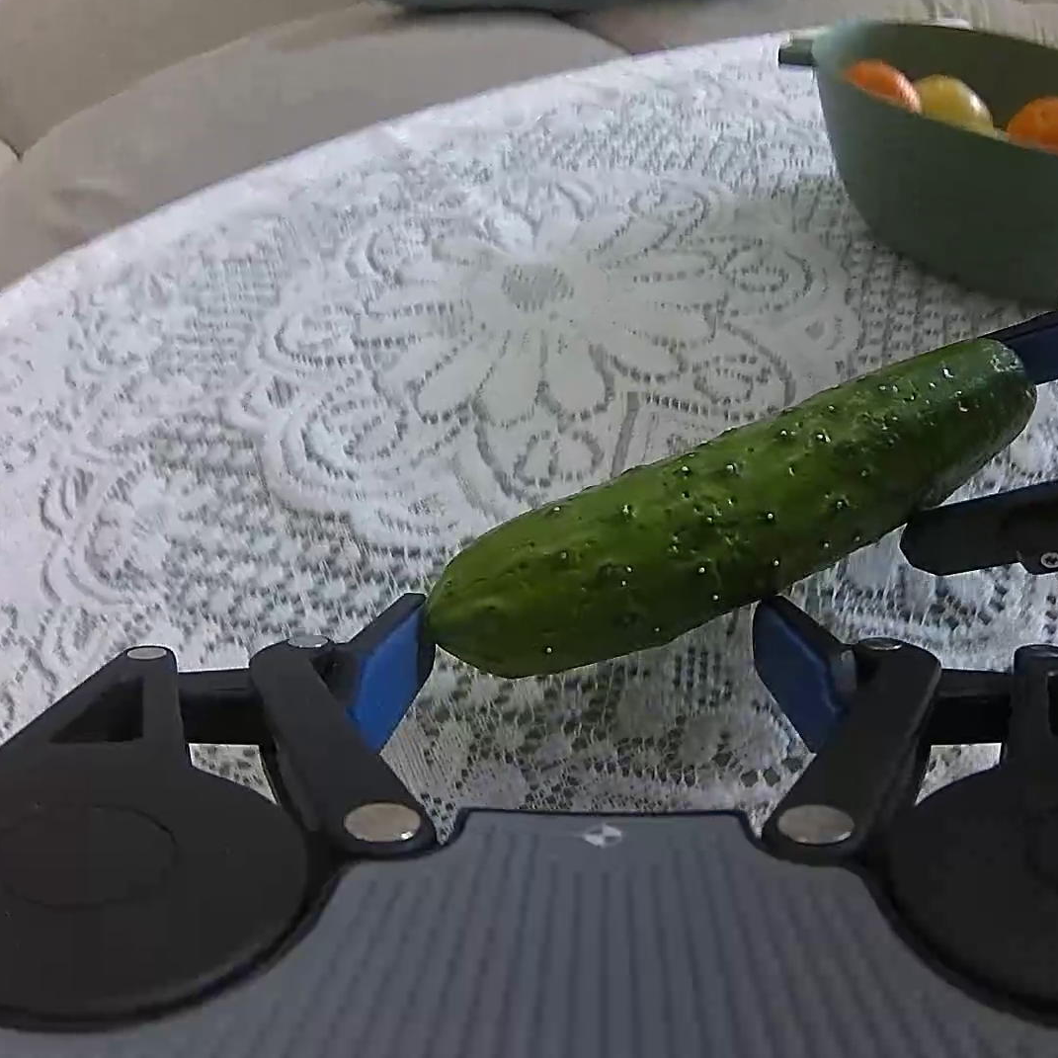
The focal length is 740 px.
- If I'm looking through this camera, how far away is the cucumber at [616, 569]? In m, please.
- 0.138 m
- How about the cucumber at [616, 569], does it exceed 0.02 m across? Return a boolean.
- true
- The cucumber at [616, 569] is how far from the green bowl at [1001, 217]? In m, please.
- 0.199 m
